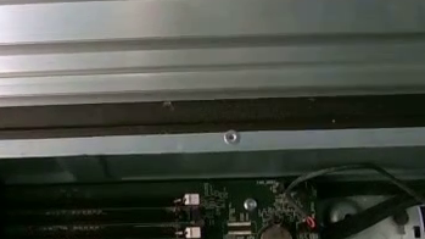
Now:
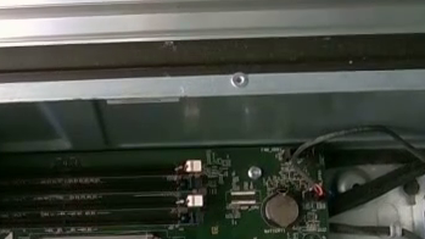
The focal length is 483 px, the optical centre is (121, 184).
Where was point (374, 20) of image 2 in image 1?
[364, 56]
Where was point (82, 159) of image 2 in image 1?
[85, 191]
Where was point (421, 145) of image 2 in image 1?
[410, 177]
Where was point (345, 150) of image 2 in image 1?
[337, 182]
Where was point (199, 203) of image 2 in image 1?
[196, 234]
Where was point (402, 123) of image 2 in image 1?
[389, 161]
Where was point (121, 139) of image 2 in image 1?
[122, 174]
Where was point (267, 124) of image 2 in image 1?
[261, 163]
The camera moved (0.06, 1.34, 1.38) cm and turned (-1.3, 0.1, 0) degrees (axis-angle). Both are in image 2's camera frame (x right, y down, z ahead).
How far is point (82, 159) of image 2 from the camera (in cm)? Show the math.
In image 1: (85, 191)
Lens distortion: small
With the camera's turn undone = (85, 191) rotated by (1.3, -0.1, 0) degrees = (84, 180)
Disparity in y = 180 - 159 = 21 px
Pixels from centre = 180 - 184 = -4 px
Depth = (focal length · move down - pixels from centre · move ahead) / disparity = (483 · 1.34 - (-4) · 1.38) / 21 = (647.22 - (-5.52)) / 21 = 652.74 / 21 = 31.1 cm
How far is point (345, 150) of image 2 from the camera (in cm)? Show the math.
In image 1: (337, 182)
Lens distortion: small
With the camera's turn undone = (337, 182) rotated by (1.3, -0.1, 0) degrees = (336, 171)
Disparity in y = 171 - 150 = 21 px
Pixels from centre = 171 - 184 = -13 px
Depth = (focal length · move down - pixels from centre · move ahead) / disparity = (483 · 1.34 - (-13) · 1.38) / 21 = (647.22 - (-17.94)) / 21 = 665.16 / 21 = 31.7 cm
